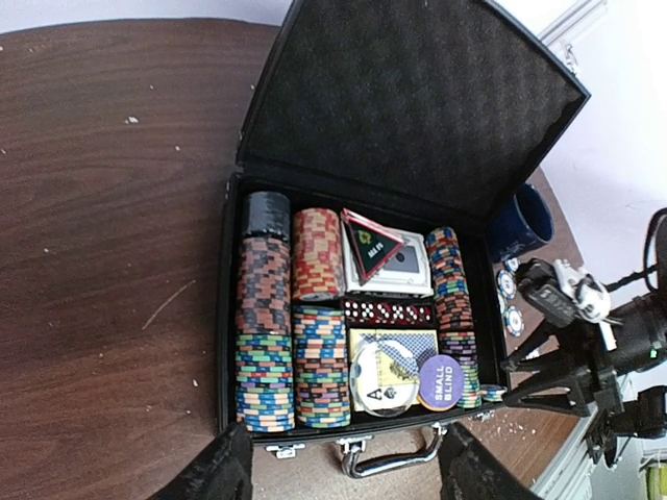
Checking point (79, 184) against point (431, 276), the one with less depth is point (79, 184).
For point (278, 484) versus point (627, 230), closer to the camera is point (278, 484).
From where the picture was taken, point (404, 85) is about twenty-five centimetres away.
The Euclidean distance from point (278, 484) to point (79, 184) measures twenty-eight centimetres.
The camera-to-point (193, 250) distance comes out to twenty-six centimetres.
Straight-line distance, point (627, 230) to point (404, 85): sixty-three centimetres.
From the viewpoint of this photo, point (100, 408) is eighteen centimetres away.
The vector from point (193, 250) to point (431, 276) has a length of twenty-two centimetres.
